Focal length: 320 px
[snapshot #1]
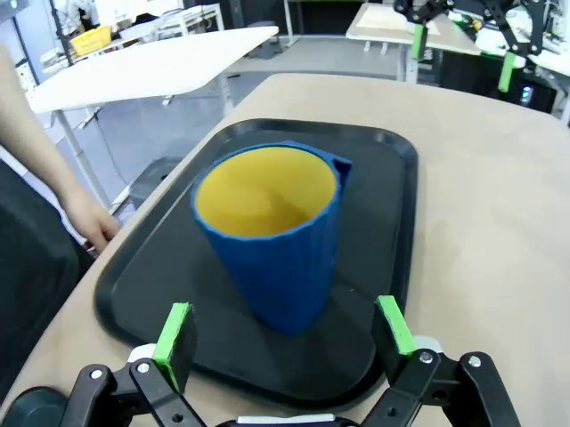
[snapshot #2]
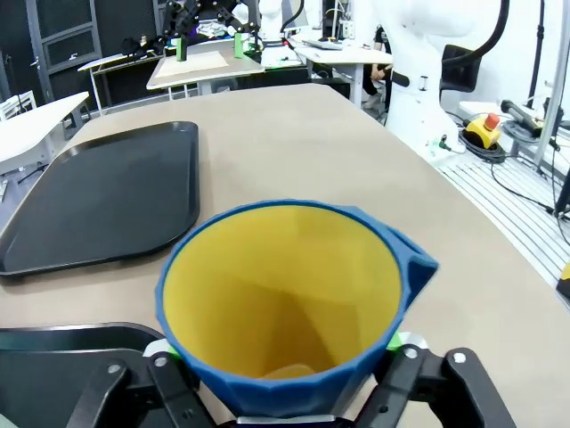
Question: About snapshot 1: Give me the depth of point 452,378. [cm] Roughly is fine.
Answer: Roughly 9 cm

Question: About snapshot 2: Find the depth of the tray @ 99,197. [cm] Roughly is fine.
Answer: Roughly 36 cm

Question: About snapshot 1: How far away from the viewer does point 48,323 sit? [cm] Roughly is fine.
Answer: Roughly 27 cm

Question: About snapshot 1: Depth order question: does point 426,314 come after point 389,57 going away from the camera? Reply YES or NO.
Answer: NO

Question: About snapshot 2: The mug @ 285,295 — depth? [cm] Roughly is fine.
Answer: Roughly 14 cm

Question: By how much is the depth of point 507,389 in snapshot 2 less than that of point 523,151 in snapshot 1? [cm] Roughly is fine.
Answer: 20 cm

